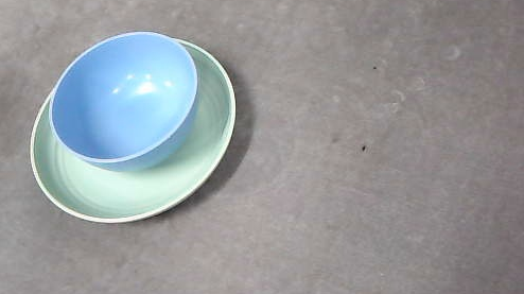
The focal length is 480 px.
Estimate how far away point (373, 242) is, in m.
0.365
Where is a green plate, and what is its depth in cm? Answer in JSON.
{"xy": [97, 194], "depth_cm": 44.3}
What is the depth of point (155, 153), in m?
0.388
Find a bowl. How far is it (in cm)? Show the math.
Location: (123, 109)
Endpoints: (51, 101), (194, 101)
Size in the image = 194 - 51 = 143 px
Real size ≈ 12.8 cm
Distance = focal length · real size / size in the image = 480 · 12.8 / 143 = 43.0 cm
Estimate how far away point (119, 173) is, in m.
0.445
